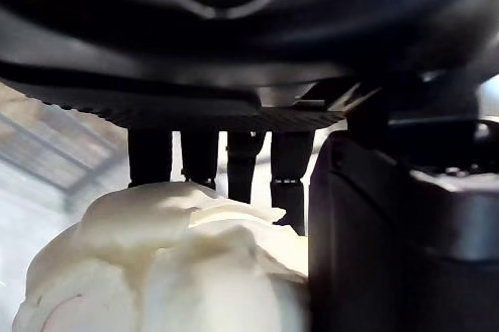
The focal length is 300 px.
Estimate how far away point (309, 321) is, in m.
0.067
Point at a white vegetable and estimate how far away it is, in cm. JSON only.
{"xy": [158, 307], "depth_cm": 6.3}
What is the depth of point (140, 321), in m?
0.063
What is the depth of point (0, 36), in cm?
5.0
